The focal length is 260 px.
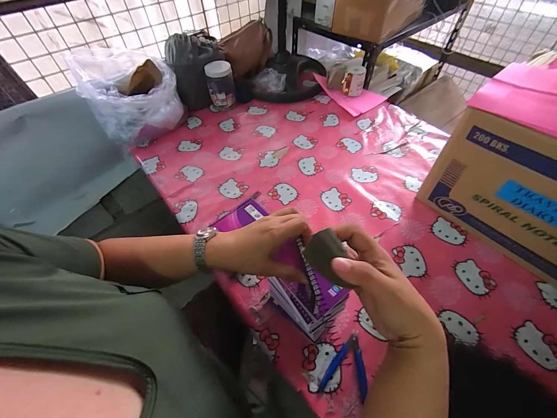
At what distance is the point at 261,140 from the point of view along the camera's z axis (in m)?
0.92

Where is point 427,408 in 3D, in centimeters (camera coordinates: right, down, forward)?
(13.3, 17.9, 22.9)

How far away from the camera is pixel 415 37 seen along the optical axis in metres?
1.57

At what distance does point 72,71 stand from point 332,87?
0.93 m

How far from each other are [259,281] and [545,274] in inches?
25.50

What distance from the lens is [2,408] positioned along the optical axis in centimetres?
15.8

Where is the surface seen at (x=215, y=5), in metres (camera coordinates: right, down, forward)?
(-0.251, -0.806, 1.014)

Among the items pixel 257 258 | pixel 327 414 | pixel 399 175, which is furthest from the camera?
pixel 399 175

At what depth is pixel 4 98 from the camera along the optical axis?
81.7 centimetres

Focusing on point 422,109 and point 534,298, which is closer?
point 534,298

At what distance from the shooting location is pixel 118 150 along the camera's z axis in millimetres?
1014

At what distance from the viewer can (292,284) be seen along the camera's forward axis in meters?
0.39

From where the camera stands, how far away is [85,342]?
0.692ft

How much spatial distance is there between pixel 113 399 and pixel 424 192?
758 mm

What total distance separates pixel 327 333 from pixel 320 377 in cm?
7.9

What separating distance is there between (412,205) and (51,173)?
1.23m

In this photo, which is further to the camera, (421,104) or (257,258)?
(421,104)

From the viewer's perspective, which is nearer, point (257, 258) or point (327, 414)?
point (257, 258)

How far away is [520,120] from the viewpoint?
462 mm

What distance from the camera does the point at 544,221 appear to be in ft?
1.66

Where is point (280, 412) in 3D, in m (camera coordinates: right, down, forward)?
(0.008, 0.822, 1.032)

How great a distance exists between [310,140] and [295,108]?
8.18 inches

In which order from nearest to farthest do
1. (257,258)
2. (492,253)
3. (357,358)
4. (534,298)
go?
1. (257,258)
2. (357,358)
3. (534,298)
4. (492,253)
